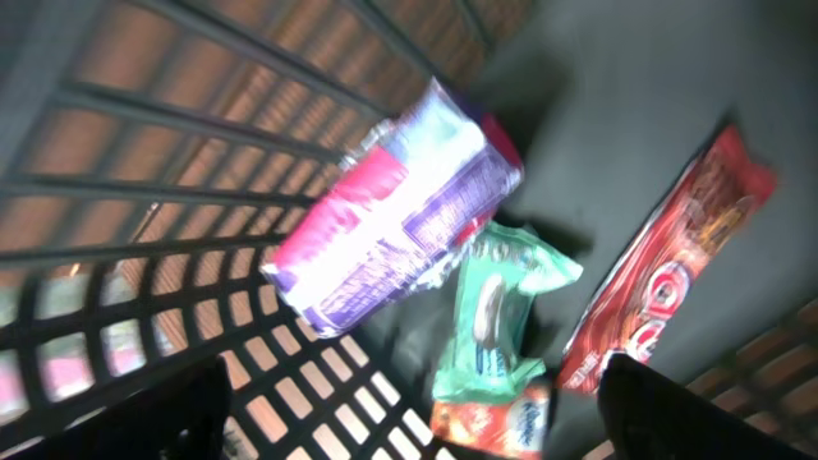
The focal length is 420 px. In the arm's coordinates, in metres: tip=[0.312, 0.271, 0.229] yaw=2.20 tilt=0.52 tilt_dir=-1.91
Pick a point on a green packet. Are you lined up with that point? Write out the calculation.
Green packet: pixel (515, 268)
Spot straight below the gripper: (495, 276)
Error right in the picture ≈ 0.011 m
Error up in the picture ≈ 0.005 m
Picture right, in the arm's axes = (cos(yaw), sin(yaw)) = (cos(2.20), sin(2.20)) = (-0.589, 0.808)
Picture up, in the arm's axes = (-sin(yaw), cos(yaw)) = (-0.808, -0.589)
Move = error right · picture right + error up · picture up = 0.011 · (-0.589, 0.808) + 0.005 · (-0.808, -0.589) = (-0.011, 0.006) m
Goal = tip + move = (0.312, 0.271) + (-0.011, 0.006) = (0.301, 0.277) m
Length of the move = √((-0.011)² + 0.006²) = 0.013 m
Lined up (within 0.02 m)? 0.013 < 0.02, so yes
